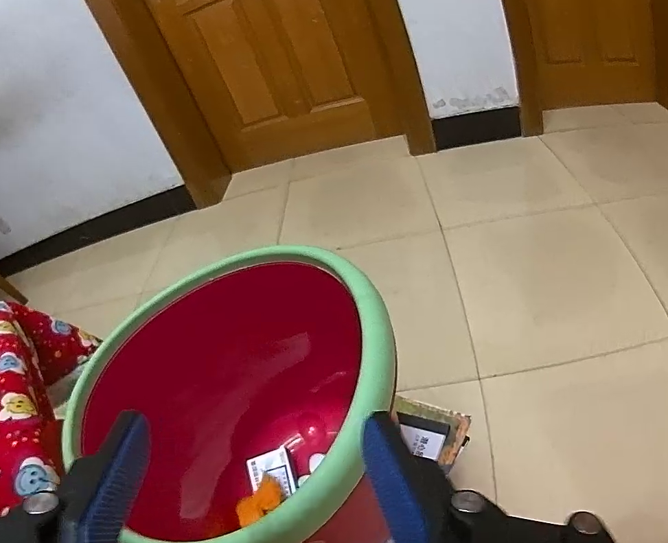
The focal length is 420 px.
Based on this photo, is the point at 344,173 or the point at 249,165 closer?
the point at 344,173

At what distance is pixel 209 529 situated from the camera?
0.331m

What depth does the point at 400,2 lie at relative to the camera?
1.174 metres

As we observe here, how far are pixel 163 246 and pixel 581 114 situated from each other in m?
1.823

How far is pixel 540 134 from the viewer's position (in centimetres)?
144.2

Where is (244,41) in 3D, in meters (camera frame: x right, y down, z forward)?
(-0.309, -0.907, 1.463)

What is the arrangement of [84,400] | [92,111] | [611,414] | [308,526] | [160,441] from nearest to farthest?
[308,526] → [84,400] → [160,441] → [611,414] → [92,111]

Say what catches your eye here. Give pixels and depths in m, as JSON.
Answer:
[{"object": "orange scrap", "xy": [260, 502], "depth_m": 0.381}, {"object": "white card", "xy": [270, 467], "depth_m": 0.429}]

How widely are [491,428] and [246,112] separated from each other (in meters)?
1.493

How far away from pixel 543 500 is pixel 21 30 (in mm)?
2091

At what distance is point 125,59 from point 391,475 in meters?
1.620

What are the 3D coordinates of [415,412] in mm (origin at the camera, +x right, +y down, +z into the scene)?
(97, 159, 464)

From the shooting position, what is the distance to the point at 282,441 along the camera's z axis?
1.498ft

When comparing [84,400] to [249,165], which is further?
[249,165]

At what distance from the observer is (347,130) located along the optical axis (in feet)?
5.588

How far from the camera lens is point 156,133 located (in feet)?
4.871

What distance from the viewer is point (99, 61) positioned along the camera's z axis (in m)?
1.260

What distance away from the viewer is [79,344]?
50.6cm
